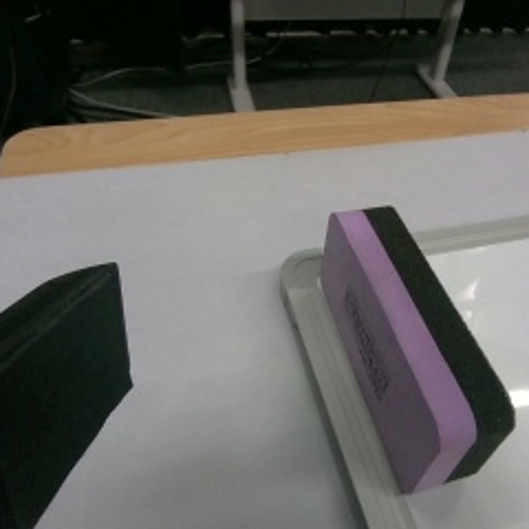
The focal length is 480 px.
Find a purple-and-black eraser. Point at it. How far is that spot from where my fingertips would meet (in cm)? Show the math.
Where the fingertips would meet: pixel (356, 296), depth ≈ 11.4 cm
Purple-and-black eraser: pixel (437, 400), depth ≈ 14.8 cm
Ahead = object depth - fingertip depth = 14.8 - 11.4 = 3.4 cm
Right of the fingertips ≈ 2.8 cm
Down from the fingertips ≈ 3.4 cm
Straight-line distance = sqrt(ahead^2 + right^2 + down^2) = sqrt(3.4^2 + 2.8^2 + 3.4^2) = 5.6 cm
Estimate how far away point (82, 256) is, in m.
0.26
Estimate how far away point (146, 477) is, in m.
0.18
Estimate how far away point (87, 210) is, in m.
0.28
